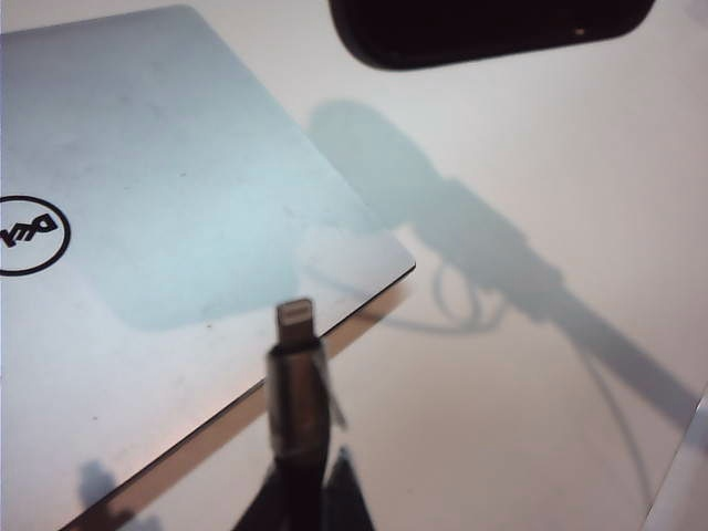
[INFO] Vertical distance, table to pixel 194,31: 1.8 cm
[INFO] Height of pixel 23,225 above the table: 1.9 cm
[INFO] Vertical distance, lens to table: 23.7 cm
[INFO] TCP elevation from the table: 14.0 cm
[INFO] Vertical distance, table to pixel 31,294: 2.0 cm
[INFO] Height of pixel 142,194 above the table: 1.9 cm
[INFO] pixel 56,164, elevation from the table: 1.9 cm
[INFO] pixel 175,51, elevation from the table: 1.9 cm
